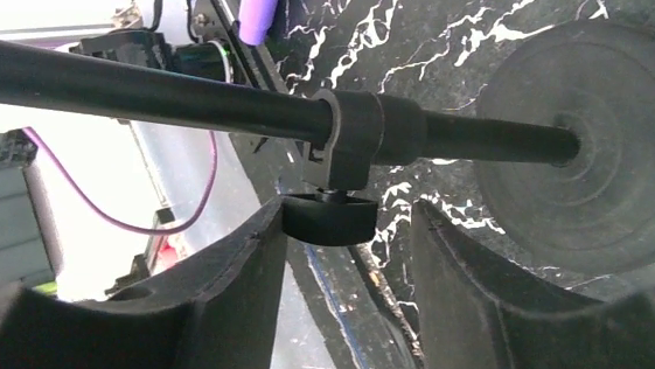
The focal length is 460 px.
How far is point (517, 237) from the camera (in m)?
0.244
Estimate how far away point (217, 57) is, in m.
0.492
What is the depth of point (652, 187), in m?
0.188
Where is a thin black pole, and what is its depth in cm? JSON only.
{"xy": [20, 75], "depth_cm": 8.3}
